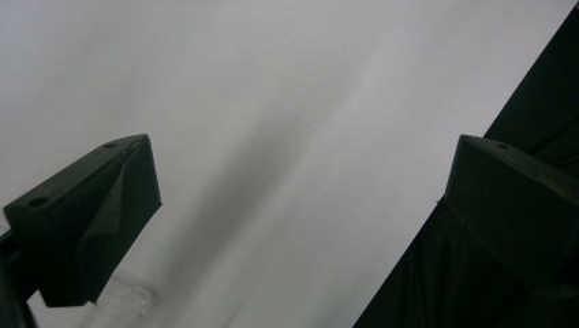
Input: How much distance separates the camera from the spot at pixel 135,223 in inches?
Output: 3.1
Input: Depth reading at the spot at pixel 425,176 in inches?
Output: 7.3
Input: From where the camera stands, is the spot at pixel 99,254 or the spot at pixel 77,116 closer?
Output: spot at pixel 99,254
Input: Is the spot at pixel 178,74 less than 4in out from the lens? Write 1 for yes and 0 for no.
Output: 0
